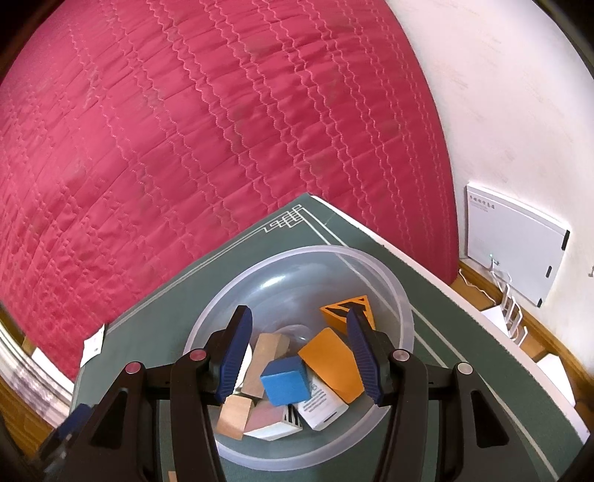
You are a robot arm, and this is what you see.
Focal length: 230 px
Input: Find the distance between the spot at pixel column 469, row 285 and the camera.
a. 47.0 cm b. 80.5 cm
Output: b
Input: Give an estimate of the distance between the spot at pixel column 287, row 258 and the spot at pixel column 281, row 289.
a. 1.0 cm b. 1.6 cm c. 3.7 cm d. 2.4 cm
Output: c
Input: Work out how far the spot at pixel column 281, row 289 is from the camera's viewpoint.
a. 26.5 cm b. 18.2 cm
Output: a
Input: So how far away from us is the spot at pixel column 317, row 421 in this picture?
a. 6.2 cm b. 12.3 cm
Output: b
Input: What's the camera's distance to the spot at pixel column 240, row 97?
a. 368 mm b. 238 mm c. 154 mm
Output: a
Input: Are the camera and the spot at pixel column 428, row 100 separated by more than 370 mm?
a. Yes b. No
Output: a
